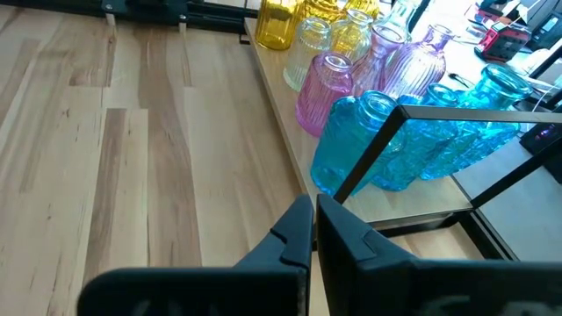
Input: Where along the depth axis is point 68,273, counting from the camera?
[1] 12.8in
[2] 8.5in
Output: [2]
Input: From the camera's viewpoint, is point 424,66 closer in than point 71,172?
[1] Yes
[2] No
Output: [2]
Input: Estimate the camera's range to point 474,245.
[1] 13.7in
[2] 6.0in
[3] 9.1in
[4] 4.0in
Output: [1]
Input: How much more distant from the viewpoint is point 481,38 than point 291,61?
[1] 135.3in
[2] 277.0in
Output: [1]
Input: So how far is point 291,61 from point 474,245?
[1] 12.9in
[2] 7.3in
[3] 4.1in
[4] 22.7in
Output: [1]
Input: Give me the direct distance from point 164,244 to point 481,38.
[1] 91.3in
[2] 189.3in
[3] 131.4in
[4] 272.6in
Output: [2]
